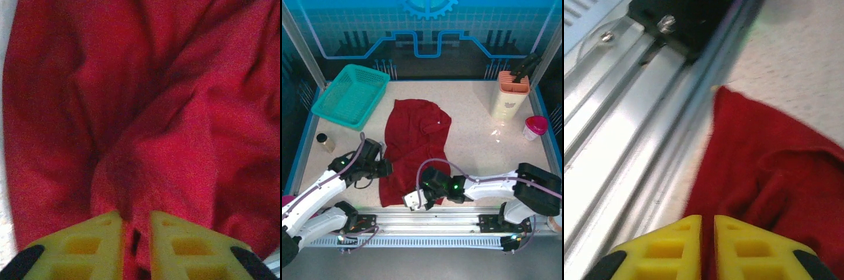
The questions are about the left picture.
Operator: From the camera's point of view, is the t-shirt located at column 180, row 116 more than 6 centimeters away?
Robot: yep
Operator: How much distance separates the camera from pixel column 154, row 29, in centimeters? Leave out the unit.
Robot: 15.9
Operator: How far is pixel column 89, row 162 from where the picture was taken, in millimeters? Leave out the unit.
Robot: 172
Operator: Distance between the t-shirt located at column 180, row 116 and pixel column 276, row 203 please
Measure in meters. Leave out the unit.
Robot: 0.167
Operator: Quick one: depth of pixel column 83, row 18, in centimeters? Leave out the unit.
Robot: 13.9
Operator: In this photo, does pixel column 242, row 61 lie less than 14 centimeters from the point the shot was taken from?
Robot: nope
